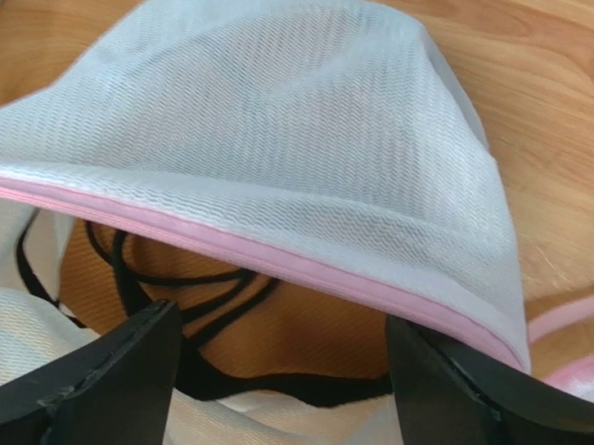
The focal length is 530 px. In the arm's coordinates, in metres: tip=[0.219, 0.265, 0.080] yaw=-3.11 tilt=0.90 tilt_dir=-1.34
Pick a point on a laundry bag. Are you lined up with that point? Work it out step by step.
Laundry bag: pixel (250, 100)
Spot straight below the gripper: (323, 295)
Offset right in the picture ~ -0.002 m
Offset up in the picture ~ 0.056 m
Picture right, in the arm's axes = (cos(yaw), sin(yaw)) = (cos(-3.11), sin(-3.11)) = (-1.000, -0.032)
Picture up, in the arm's axes = (-sin(yaw), cos(yaw)) = (0.032, -1.000)
Move = offset right * picture right + offset up * picture up = -0.002 * (-1.000, -0.032) + 0.056 * (0.032, -1.000) = (0.004, -0.056) m
Target = tip + move = (0.219, 0.265) + (0.004, -0.056) = (0.223, 0.209) m
Length of the move = sqrt(0.004**2 + (-0.056)**2) = 0.056 m
Lined up (within 0.02 m)? 0.056 >= 0.02, so no
